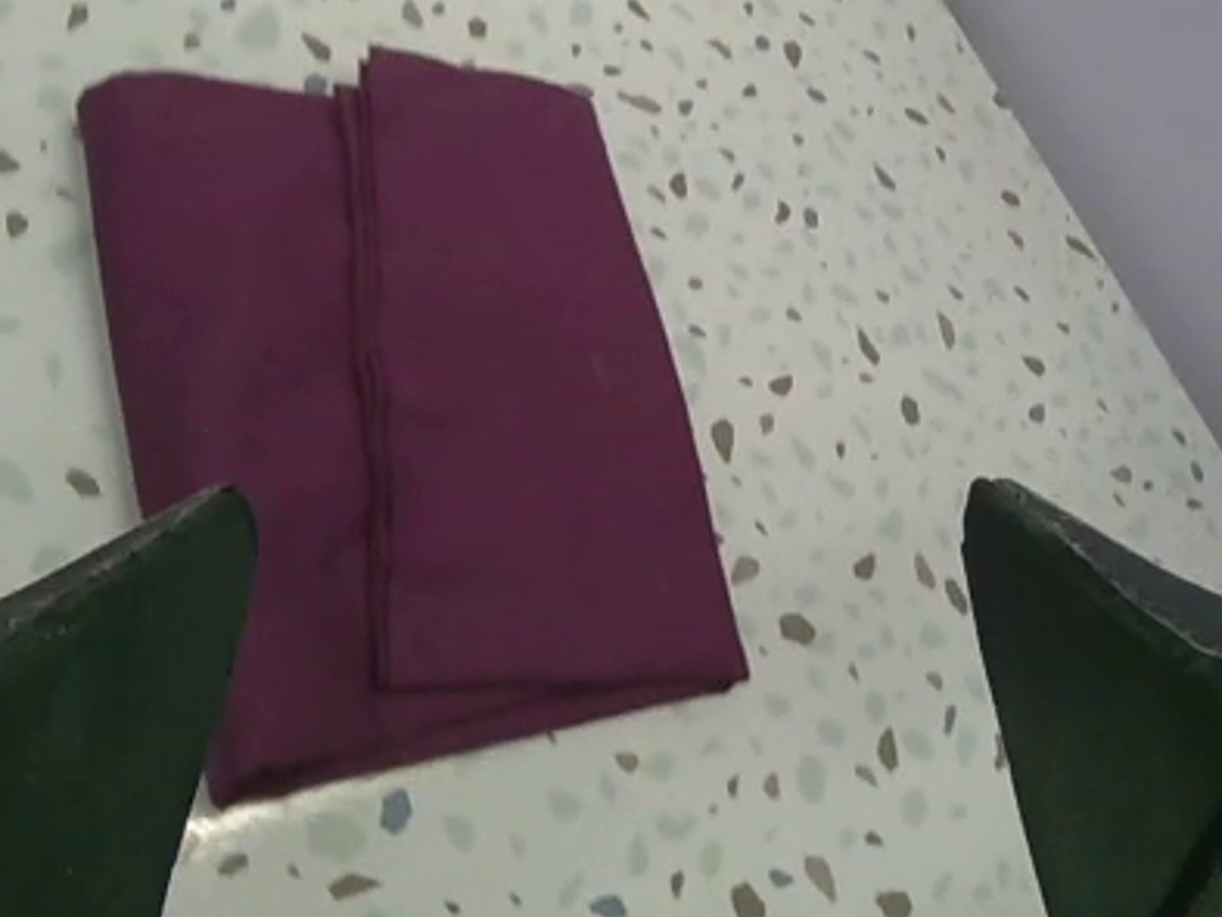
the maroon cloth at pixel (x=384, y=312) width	25.1 centimeters.
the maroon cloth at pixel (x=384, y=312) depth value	52.5 centimeters.
